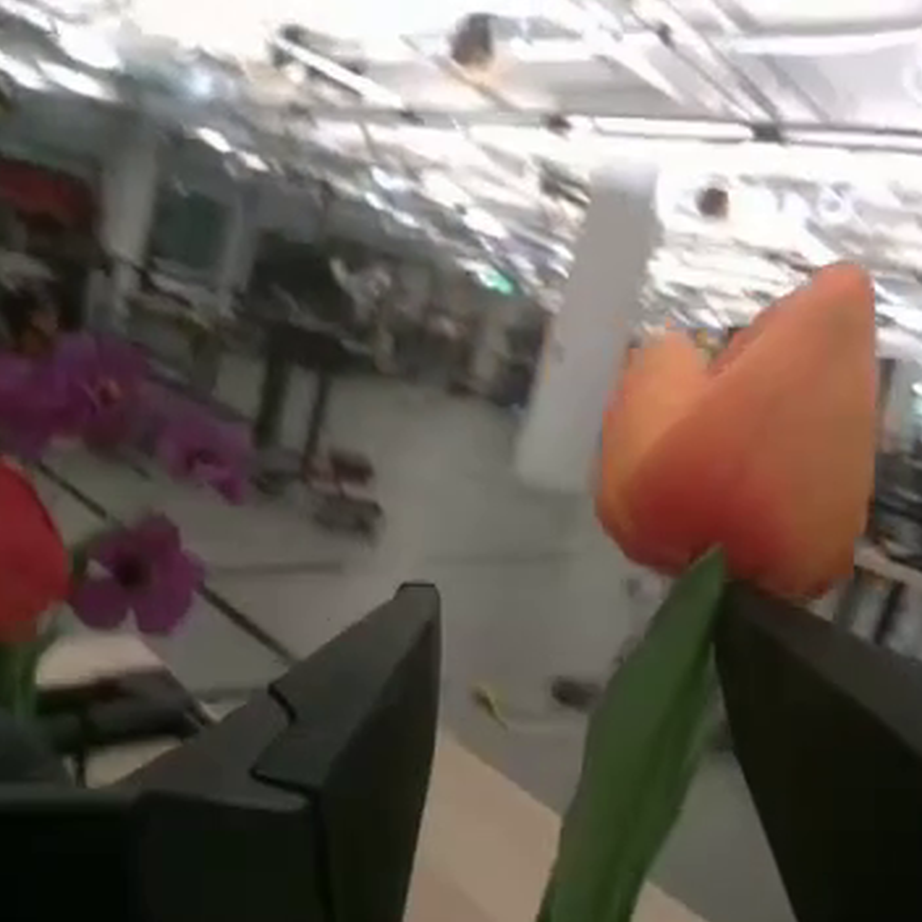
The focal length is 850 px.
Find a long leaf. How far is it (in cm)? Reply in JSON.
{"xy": [650, 716], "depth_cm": 10.5}
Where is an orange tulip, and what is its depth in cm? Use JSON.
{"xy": [739, 436], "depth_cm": 10.3}
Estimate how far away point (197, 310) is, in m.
4.721
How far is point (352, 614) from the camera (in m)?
3.320
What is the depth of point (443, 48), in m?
4.511
